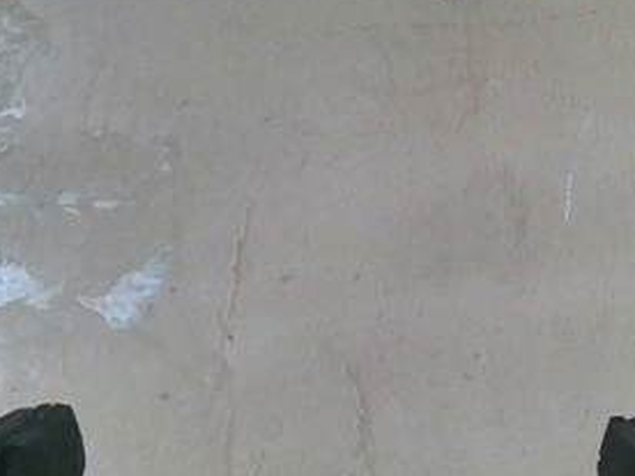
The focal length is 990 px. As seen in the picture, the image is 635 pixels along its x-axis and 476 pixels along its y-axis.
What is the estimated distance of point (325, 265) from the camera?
30.3cm

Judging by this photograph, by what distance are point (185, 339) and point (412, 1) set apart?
0.127 metres

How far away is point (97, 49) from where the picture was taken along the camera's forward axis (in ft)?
0.986

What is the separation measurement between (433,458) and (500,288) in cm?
5.7

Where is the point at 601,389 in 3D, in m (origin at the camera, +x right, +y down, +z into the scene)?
(0.092, 0.049, 0.311)

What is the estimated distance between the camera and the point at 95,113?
299 mm

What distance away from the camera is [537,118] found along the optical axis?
0.317 metres

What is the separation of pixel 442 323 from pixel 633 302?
2.55 inches

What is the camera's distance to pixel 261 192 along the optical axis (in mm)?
303

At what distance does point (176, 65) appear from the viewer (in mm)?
303

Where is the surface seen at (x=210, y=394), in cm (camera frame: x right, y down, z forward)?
(-3.1, 4.7, 29.5)

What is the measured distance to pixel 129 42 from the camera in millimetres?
302

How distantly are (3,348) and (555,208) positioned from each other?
0.173m

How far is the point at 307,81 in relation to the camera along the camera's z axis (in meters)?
0.308

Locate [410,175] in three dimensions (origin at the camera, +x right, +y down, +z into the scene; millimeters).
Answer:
(30, -19, 309)

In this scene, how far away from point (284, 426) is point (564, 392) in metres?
0.090

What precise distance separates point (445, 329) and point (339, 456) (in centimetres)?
5.1

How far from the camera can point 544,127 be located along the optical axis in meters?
0.317
